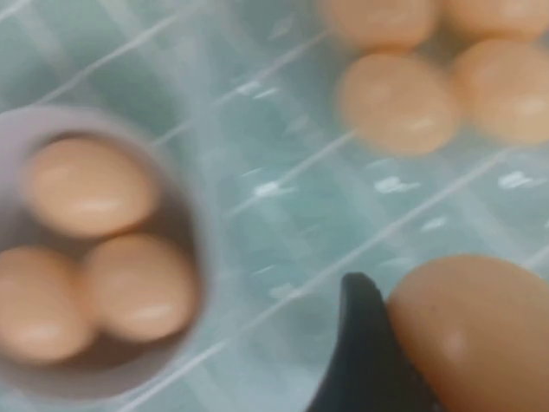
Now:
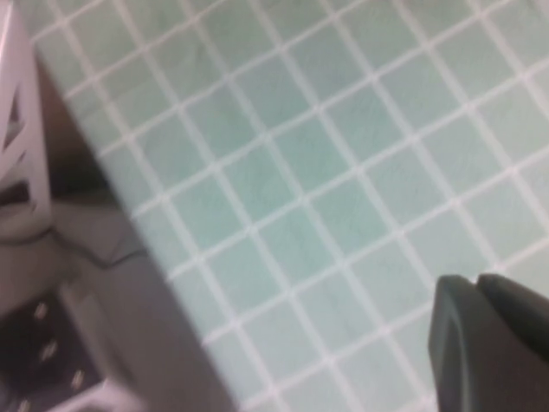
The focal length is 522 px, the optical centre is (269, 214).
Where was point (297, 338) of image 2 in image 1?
out of view
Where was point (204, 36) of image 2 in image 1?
out of view
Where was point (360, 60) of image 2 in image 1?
out of view
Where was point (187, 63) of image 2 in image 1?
out of view
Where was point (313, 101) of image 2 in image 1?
out of view
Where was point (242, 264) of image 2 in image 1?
out of view
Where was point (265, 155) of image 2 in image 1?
out of view
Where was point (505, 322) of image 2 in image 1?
on the gripper
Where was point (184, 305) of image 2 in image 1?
out of view
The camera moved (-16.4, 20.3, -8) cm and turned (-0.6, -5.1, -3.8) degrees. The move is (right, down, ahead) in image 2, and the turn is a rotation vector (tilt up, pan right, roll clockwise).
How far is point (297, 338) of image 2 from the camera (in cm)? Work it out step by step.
In image 1: out of view, so can't triangulate
Depth by eye ≈ 32.5 cm
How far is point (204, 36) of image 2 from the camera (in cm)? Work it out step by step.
In image 1: out of view, so can't triangulate
Depth by eye ≈ 35.2 cm
